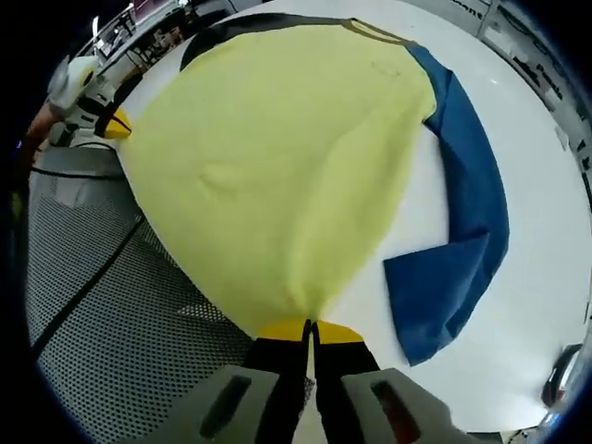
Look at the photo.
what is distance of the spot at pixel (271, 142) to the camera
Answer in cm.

13.9 cm

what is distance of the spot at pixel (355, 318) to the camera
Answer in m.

0.115 m

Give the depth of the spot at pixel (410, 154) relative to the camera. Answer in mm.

129 mm

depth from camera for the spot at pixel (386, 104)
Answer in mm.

139 mm

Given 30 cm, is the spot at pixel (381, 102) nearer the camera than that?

yes

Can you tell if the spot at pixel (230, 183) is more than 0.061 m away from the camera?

yes

